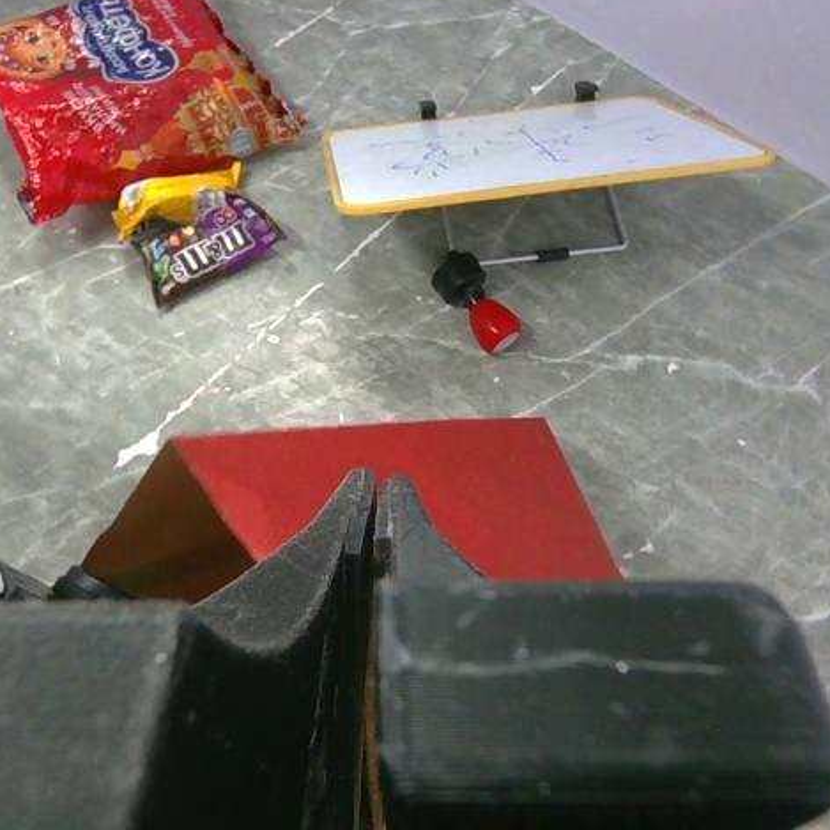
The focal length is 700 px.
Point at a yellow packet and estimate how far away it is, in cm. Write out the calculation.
Pixel: (153, 197)
Opposite edges: (112, 215), (237, 183)
Apparent size = sqrt((237 - 112)**2 + (215 - 183)**2) = 129 px
Real size ~ 10.4 cm
Distance from the camera = focal length * real size / apparent size = 700 * 10.4 / 129 = 56.4 cm
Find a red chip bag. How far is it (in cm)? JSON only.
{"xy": [124, 85], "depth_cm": 56.0}
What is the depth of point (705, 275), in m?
0.585
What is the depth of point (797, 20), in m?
0.558
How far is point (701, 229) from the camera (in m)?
0.603
